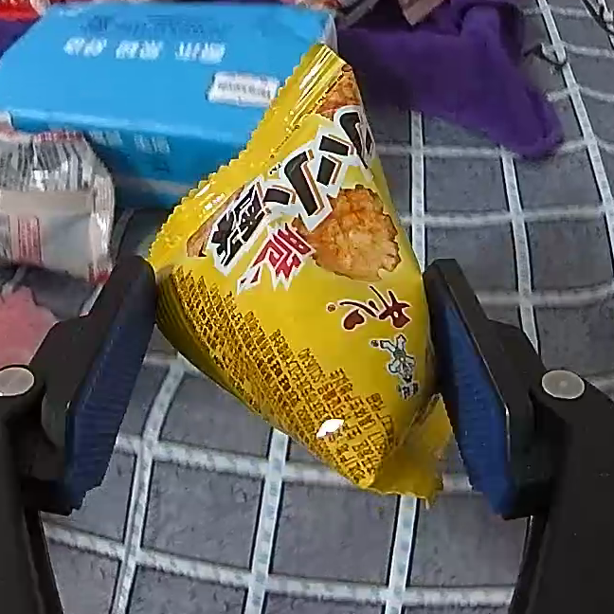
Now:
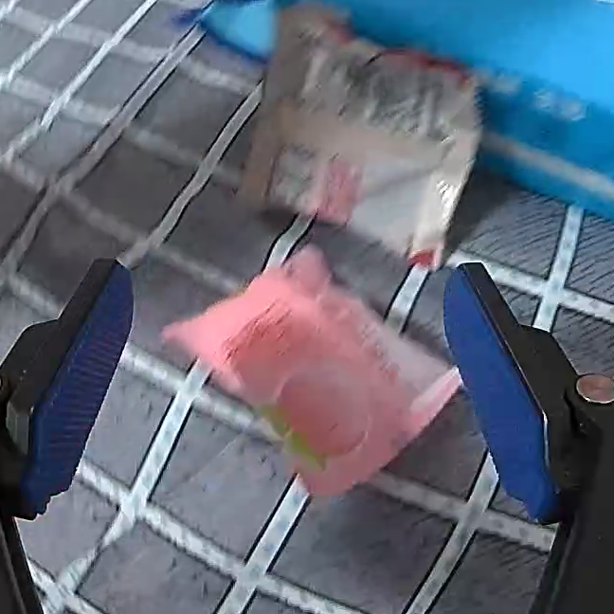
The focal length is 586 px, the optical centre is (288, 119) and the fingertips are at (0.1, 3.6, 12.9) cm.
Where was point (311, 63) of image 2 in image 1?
out of view
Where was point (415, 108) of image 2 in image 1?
[67, 171]
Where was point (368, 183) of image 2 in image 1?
[45, 232]
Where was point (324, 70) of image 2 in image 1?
[3, 159]
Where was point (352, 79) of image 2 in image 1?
[22, 161]
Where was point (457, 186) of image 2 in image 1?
[108, 220]
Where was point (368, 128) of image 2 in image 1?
[38, 193]
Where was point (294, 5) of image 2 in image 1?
out of view
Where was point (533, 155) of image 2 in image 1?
[161, 185]
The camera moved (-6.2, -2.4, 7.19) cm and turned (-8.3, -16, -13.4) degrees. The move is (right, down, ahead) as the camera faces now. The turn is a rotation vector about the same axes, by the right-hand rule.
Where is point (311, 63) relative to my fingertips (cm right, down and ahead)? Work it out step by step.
In image 1: out of view, so can't triangulate
Depth ~ 17.9 cm
Right of the camera = (x - centre x) * depth / focal length = (311 - 288) * 17.9 / 586 = 0.7 cm
Down from the camera = (y - centre y) * depth / focal length = (63 - 119) * 17.9 / 586 = -1.7 cm
Offset = (right, down, depth) - fingertips = (0.7, -1.7, 17.9) - (0.1, 3.6, 12.9) = (0.6, -5.3, 5.0) cm
Between the fingers? no
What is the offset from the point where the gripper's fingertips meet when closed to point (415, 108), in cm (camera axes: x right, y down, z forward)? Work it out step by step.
In image 1: (67, 171)
Lens distortion: too large to triangulate
Depth ~ 16.9 cm
Right of the camera = (x - centre x) * depth / focal length = (415 - 288) * 16.9 / 586 = 3.7 cm
Down from the camera = (y - centre y) * depth / focal length = (108 - 119) * 16.9 / 586 = -0.3 cm
Offset = (right, down, depth) - fingertips = (3.7, -0.3, 16.9) - (0.1, 3.6, 12.9) = (3.6, -3.9, 4.0) cm
Between the fingers? no
